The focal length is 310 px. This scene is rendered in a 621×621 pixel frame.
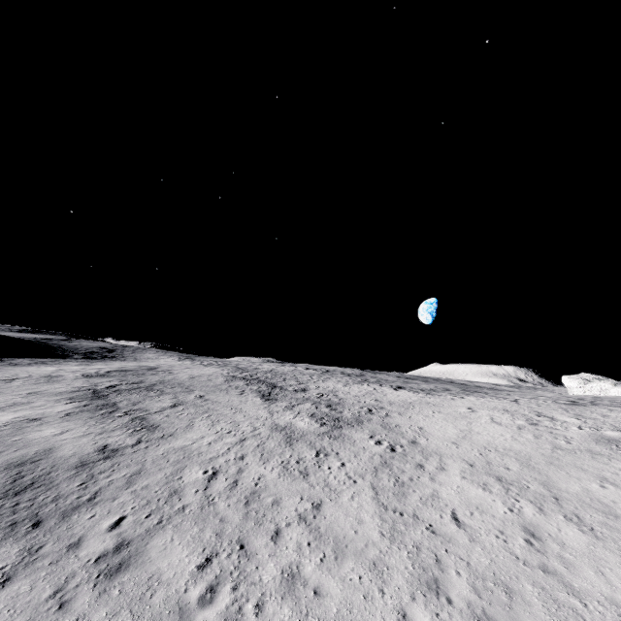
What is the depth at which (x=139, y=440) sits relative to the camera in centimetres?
1702

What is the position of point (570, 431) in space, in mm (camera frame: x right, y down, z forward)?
(15217, 7082, 18203)

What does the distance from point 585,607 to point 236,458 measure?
12.7 meters

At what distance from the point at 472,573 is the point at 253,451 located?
10668 millimetres

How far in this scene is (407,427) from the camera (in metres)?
20.2

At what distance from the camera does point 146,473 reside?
13.4 meters

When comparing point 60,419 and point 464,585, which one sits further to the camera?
point 60,419

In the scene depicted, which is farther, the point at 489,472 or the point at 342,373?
the point at 342,373

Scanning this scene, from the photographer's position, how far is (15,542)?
29.8 feet

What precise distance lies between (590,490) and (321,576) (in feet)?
35.0

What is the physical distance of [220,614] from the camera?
7.00 metres

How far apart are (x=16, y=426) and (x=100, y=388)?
11.2 meters

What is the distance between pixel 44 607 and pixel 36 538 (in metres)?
3.04

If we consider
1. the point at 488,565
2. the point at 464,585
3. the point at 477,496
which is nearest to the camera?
the point at 464,585

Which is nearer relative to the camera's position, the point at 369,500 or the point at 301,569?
the point at 301,569

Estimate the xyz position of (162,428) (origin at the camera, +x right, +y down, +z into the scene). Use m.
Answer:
(-9.08, 7.23, 19.05)

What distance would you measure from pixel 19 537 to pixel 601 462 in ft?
72.2

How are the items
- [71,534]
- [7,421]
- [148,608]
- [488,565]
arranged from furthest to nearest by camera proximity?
1. [7,421]
2. [71,534]
3. [488,565]
4. [148,608]

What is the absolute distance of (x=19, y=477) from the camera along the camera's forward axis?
12.5 meters

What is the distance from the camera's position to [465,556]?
856cm

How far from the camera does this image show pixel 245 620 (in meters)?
6.85

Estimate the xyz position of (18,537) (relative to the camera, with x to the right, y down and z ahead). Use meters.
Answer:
(-8.74, 6.79, 9.30)

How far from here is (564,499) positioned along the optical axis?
36.2 ft
